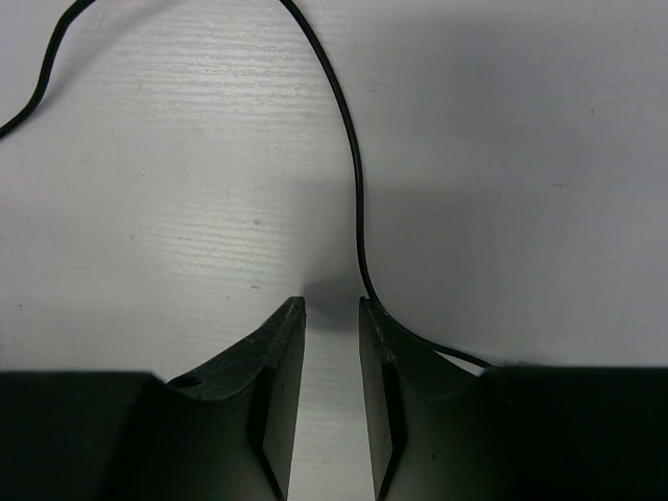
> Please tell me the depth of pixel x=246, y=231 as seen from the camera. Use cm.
14.8
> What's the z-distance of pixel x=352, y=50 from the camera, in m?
0.125
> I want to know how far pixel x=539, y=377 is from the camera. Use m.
0.033
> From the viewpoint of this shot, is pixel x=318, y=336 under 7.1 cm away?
No.
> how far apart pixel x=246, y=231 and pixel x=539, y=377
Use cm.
12.5
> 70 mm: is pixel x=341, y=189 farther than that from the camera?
Yes.
